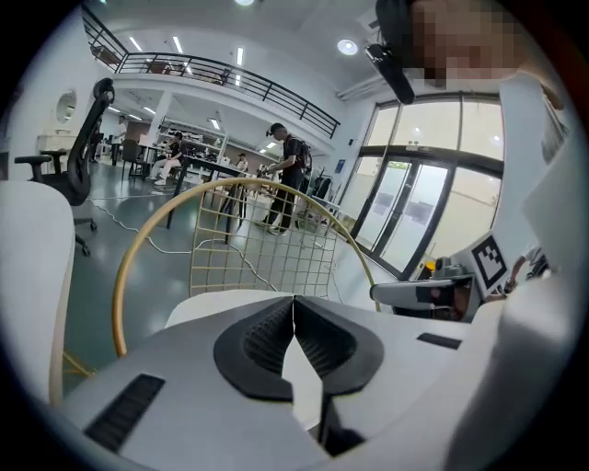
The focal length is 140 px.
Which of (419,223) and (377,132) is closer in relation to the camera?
(419,223)

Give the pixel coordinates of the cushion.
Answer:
(216, 301)

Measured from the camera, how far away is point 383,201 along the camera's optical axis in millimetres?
2792

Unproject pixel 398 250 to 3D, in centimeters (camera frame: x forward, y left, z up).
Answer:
(235.5, -210.2, -34.4)

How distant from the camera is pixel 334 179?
386.8 cm

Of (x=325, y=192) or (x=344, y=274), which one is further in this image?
(x=325, y=192)

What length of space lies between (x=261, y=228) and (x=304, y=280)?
1.149 meters

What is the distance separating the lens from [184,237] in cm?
110.8

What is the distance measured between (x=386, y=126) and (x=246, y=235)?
14.410ft

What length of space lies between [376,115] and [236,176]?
15.175ft

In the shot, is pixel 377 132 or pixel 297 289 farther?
pixel 377 132

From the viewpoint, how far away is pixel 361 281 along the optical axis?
67.60 inches

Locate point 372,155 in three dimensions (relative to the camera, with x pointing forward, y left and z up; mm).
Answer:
(3094, -2097, 2072)

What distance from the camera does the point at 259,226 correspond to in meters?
2.165

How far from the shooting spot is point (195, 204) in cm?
192.4

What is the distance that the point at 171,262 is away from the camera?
0.789 meters

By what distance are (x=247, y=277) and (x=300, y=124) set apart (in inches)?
166.78

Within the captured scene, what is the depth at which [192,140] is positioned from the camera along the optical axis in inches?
107.93
